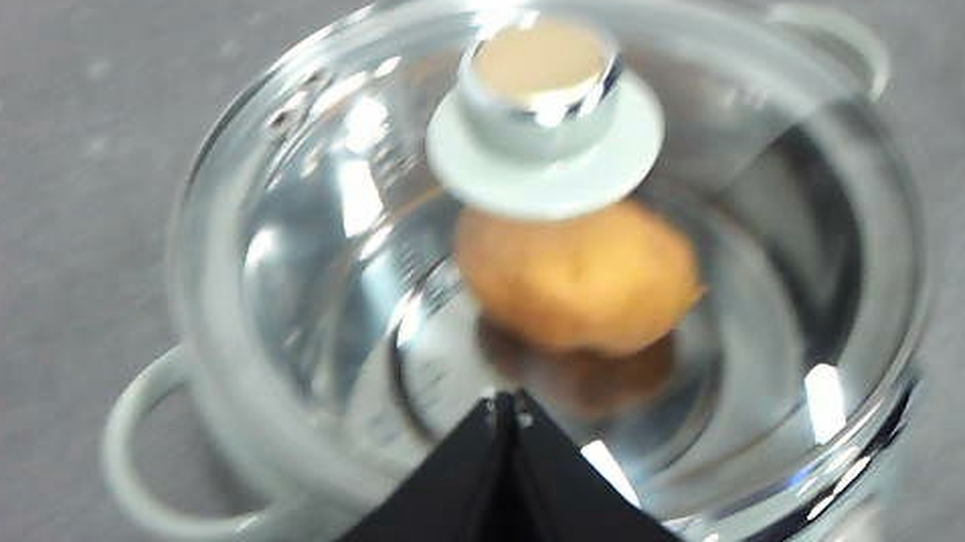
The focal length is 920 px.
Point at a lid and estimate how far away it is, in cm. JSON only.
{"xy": [543, 164], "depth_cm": 25.5}
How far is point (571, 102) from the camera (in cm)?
24.5
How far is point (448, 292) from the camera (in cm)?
38.1
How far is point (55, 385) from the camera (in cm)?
44.5
